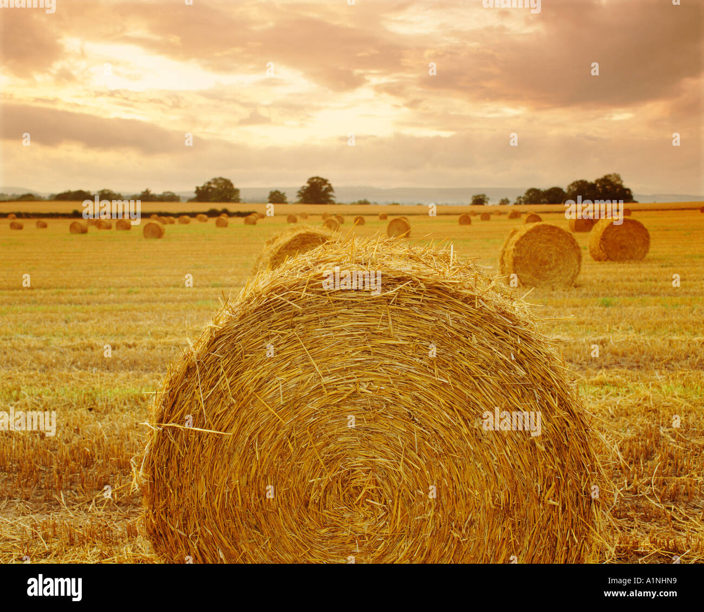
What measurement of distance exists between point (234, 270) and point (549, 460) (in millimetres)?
16042

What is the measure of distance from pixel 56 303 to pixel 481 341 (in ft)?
41.6

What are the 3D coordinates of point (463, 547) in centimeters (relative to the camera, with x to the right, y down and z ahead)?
(68, 148, 374)

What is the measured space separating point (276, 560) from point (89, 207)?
45257 millimetres

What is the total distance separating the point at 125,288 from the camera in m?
15.8

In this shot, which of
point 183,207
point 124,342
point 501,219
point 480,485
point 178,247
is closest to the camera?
point 480,485

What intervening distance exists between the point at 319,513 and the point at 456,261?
72.1 inches

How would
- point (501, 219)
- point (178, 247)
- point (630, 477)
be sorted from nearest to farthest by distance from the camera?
point (630, 477), point (178, 247), point (501, 219)

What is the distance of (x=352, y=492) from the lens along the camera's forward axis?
3.81 m

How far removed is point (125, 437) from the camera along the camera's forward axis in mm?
6000

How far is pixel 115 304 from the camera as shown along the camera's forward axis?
1327 centimetres

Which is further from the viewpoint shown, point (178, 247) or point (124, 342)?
point (178, 247)

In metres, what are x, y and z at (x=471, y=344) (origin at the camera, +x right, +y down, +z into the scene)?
(0.72, 0.23, 3.68)

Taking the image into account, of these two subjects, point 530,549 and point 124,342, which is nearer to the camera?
point 530,549

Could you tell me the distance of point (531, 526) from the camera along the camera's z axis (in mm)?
3717

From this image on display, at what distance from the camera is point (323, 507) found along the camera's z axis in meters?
3.80

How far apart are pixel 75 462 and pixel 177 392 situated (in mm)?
2417

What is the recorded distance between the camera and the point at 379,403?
376 cm

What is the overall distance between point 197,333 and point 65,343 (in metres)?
2.04

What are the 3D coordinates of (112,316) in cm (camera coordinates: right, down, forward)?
(-467, 20, 1195)

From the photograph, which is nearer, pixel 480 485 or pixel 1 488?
pixel 480 485

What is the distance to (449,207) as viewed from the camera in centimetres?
5594

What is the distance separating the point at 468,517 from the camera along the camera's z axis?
3701 millimetres
